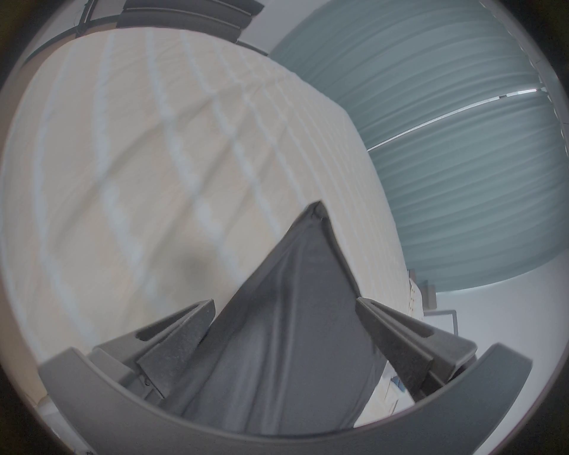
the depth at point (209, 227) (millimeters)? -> Around 139 mm.
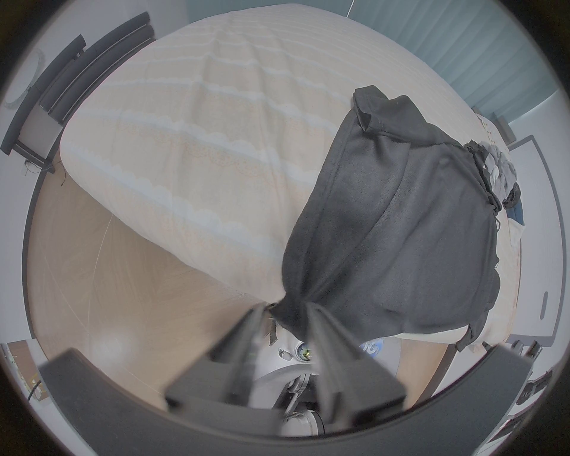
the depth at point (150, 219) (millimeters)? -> Around 118 mm.
